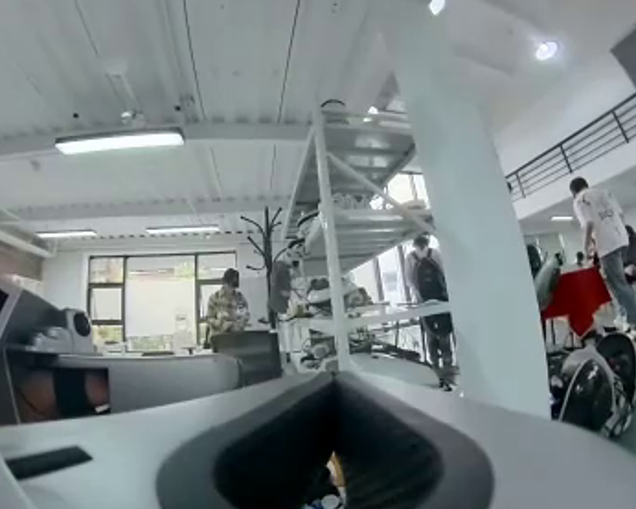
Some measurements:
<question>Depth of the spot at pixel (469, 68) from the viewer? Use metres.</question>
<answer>Around 4.34 m</answer>
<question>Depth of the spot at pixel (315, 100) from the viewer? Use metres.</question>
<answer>Around 1.08 m</answer>
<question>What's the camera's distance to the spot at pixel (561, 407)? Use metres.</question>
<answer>Around 0.71 m</answer>
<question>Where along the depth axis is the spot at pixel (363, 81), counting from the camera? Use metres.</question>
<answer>Around 1.66 m</answer>
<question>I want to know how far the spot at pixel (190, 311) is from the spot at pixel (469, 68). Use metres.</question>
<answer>Around 7.16 m</answer>
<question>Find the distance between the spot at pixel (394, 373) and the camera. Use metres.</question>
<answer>Around 0.95 m</answer>
